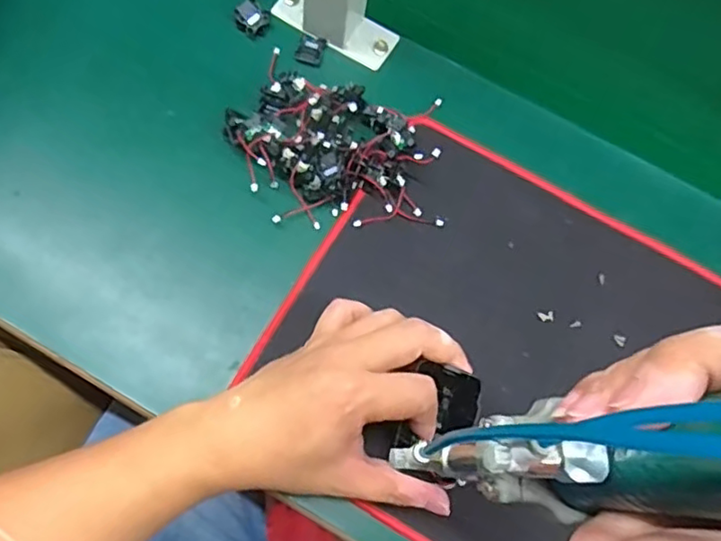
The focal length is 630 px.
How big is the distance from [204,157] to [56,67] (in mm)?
137

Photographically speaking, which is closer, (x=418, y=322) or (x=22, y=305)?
(x=418, y=322)

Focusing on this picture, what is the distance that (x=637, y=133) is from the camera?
0.562m

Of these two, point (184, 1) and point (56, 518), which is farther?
point (184, 1)

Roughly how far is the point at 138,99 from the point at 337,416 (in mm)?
285

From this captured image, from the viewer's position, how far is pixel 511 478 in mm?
237

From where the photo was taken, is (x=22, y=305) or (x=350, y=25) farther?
(x=350, y=25)

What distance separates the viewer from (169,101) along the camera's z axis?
45.9cm

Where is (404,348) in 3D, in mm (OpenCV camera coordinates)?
(25, 45, 368)

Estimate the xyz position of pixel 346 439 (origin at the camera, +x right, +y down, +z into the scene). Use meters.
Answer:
(-0.008, 0.094, 0.349)

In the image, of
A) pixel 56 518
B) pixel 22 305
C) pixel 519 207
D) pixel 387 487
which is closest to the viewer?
pixel 56 518

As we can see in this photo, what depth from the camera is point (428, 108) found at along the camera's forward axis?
48.3 centimetres

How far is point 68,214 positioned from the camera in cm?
43.2

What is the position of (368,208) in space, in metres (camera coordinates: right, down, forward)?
(0.006, -0.045, 0.452)

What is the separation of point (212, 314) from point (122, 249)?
8.0cm

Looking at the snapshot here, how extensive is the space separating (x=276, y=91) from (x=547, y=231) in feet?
0.723

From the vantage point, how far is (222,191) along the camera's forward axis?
443 mm

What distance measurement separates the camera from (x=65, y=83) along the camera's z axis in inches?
18.04

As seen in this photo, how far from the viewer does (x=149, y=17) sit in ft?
1.547

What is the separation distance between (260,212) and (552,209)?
211mm

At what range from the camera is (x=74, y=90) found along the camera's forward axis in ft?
1.503

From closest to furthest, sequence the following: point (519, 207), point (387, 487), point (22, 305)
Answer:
point (387, 487), point (22, 305), point (519, 207)

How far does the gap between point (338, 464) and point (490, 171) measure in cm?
24.5
